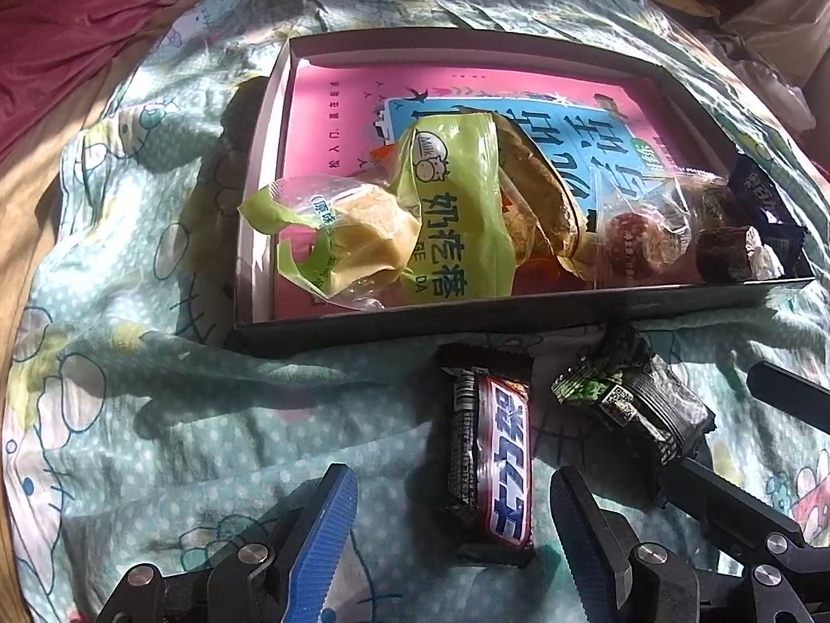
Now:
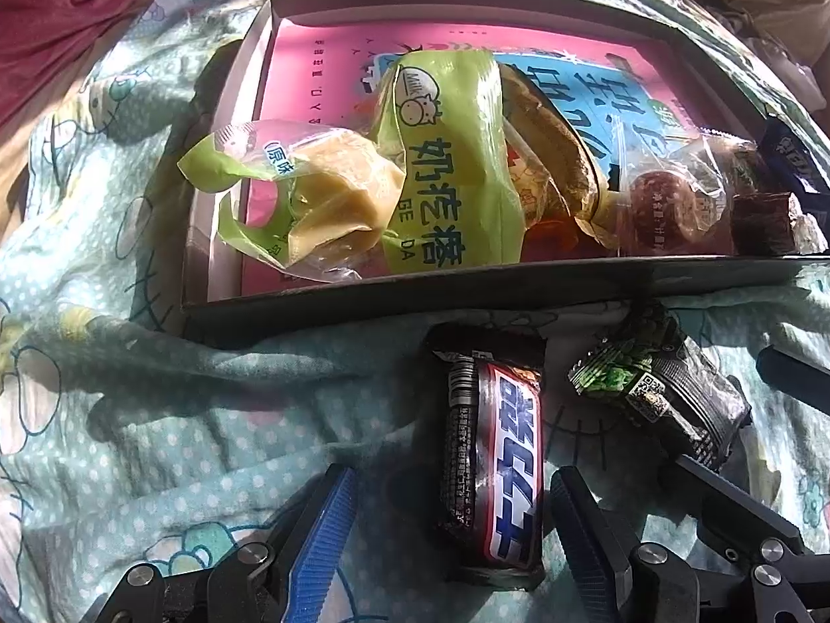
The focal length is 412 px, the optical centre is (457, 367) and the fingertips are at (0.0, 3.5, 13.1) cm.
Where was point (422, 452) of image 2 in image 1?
[432, 448]
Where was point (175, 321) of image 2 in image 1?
[217, 337]
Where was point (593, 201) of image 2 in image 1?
[573, 241]
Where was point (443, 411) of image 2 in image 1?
[449, 415]
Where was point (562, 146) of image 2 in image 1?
[549, 192]
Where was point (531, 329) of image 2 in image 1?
[522, 349]
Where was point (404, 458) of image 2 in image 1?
[416, 453]
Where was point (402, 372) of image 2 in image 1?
[415, 383]
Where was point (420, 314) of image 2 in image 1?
[430, 336]
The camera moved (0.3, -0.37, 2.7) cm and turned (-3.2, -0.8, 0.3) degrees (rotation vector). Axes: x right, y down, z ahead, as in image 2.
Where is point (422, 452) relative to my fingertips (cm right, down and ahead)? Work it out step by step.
Match in image 1: (432, 448)
Lens distortion: small
With the camera's turn undone = (432, 448) rotated by (3.2, 0.8, -0.3) degrees = (438, 424)
Shift in y = 424 − 452 = -28 px
Pixels from centre = 424 − 367 = 57 px
Depth = (focal length × move down − pixels from centre × move ahead) ÷ shift = (412 × (-0.37) − 57 × 2.7) ÷ (-28) = (-152.44 − 153.9) ÷ (-28) = -306.34 ÷ (-28) = 10.9 cm
Right of the camera = (x − centre x) × depth ÷ focal length = (422 − 457) × 10.9 ÷ 412 = -0.9 cm
Down from the camera = (y − centre y) × depth ÷ focal length = (452 − 367) × 10.9 ÷ 412 = 2.2 cm
Offset = (right, down, depth) − fingertips = (-0.9, 2.2, 10.9) − (0.0, 3.5, 13.1) = (-0.9, -1.3, -2.2) cm
Between the fingers? maybe
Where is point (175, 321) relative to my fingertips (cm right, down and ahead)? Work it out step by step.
Match in image 1: (217, 337)
Lens distortion: too large to triangulate
Depth ≈ 11.3 cm
Right of the camera ≈ -9.4 cm
Down from the camera ≈ -1.5 cm
Offset = (right, down, depth) − fingertips = (-9.4, -1.5, 11.3) − (0.0, 3.5, 13.1) = (-9.4, -5.0, -1.8) cm
Between the fingers? no
